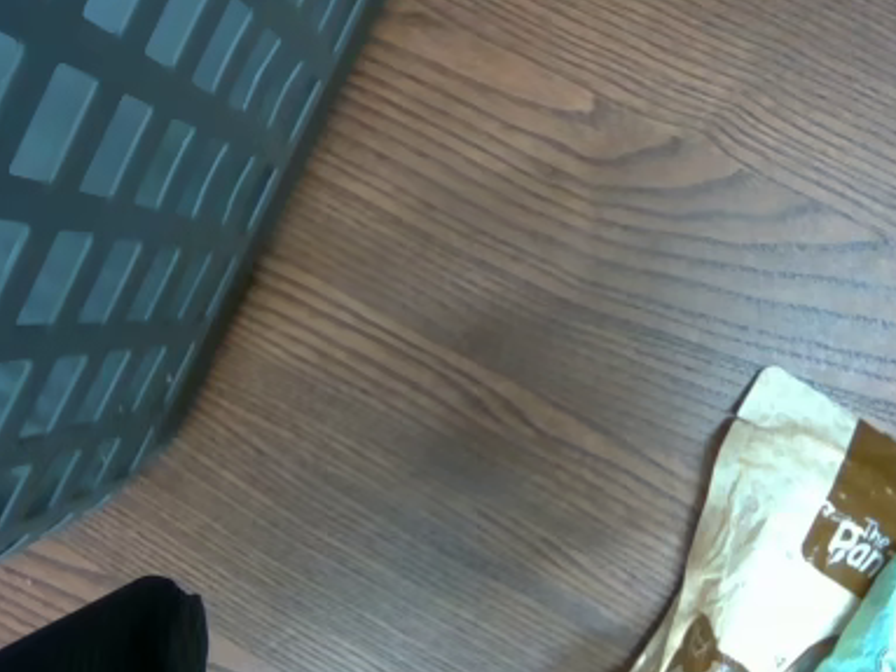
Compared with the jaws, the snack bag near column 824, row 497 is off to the right.
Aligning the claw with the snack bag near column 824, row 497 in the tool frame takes 10.9 centimeters right and 11.5 centimeters down.
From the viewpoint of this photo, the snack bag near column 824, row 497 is 30.9 centimeters away.
